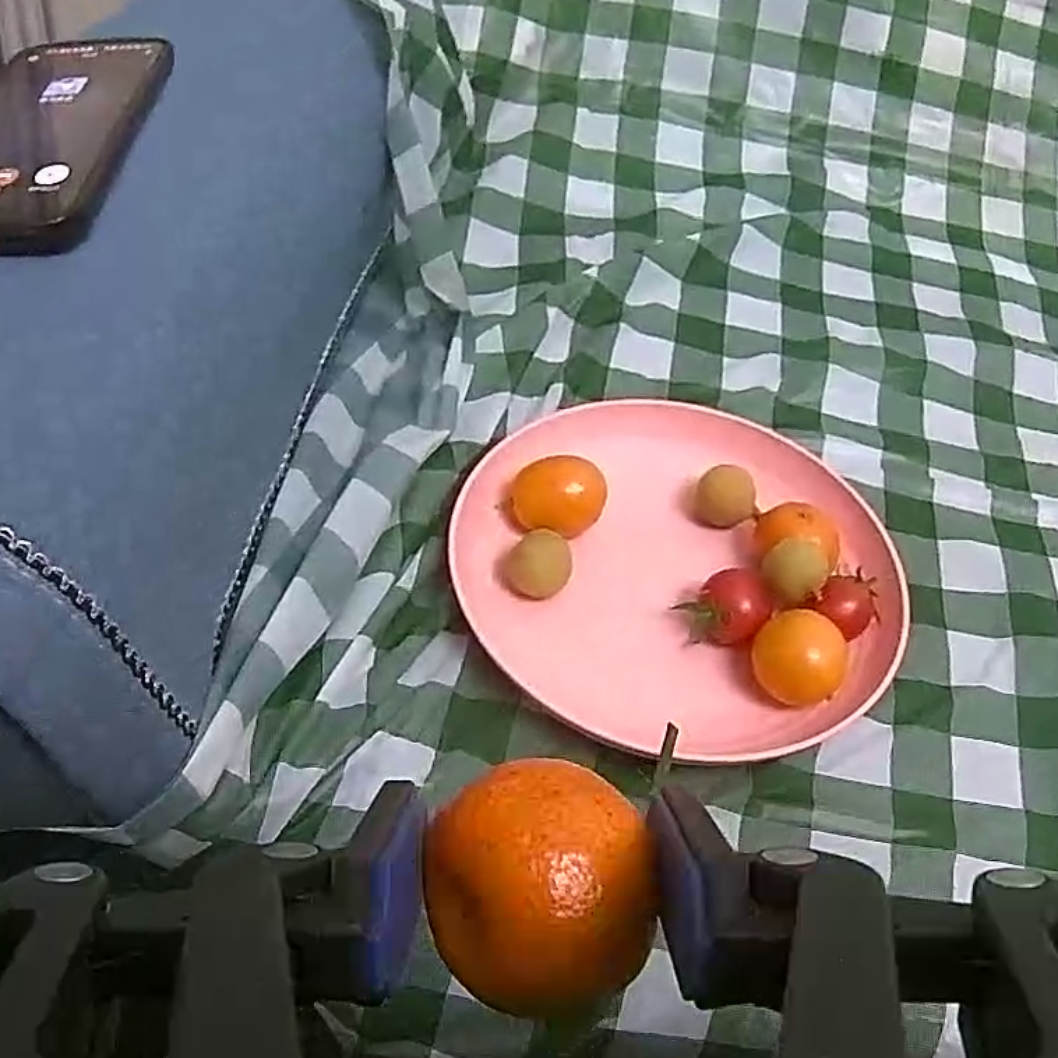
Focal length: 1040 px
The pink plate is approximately 20 centimeters in width.
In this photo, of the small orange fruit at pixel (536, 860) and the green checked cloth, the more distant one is the green checked cloth.
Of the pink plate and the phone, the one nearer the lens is the phone.
